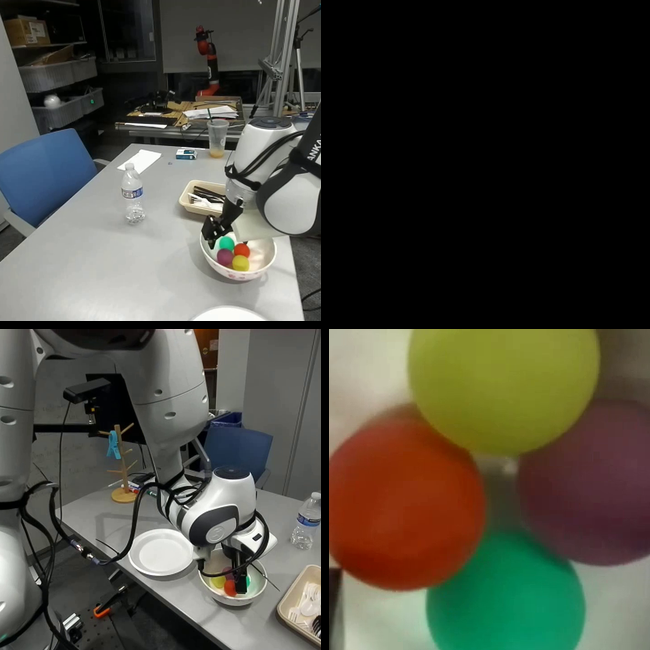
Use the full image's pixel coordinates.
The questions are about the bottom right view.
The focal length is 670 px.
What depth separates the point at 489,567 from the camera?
16.2cm

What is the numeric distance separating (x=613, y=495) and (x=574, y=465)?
0.035 ft

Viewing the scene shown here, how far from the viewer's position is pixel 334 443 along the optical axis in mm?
160

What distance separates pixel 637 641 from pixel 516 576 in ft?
0.16

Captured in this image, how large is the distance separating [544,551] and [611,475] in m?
0.03

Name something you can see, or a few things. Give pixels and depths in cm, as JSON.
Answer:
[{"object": "green ball", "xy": [505, 611], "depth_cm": 16.0}, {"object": "purple ball", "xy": [604, 482], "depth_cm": 15.4}, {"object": "red ball", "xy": [401, 500], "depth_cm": 14.0}]

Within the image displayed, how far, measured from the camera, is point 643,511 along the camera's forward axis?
0.508ft

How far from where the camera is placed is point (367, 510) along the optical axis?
140mm

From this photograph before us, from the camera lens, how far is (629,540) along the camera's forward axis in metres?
0.16

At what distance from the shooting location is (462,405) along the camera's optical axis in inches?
5.33

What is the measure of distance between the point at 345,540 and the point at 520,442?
4.2 centimetres

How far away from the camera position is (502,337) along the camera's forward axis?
0.431 ft

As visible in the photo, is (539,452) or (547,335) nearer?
(547,335)

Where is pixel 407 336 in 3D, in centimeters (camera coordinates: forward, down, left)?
(15.3, -3.5, 1.9)

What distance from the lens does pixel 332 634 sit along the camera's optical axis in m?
0.12

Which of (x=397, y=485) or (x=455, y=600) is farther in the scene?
(x=455, y=600)

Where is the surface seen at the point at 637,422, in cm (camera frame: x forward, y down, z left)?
(15.9, -1.5, -3.3)
